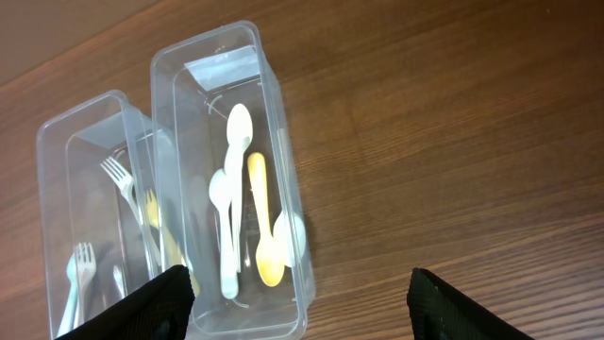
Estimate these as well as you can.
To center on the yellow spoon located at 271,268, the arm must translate left.
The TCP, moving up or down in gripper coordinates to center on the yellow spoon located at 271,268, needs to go 176 mm down.
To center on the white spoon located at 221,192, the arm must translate left.
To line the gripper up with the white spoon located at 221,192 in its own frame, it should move 101 mm left and 118 mm down.
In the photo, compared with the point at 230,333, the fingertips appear higher.
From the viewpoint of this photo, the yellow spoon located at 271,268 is 347 mm away.
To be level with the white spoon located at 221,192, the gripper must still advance 271 mm.
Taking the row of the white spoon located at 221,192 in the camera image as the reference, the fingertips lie below it.
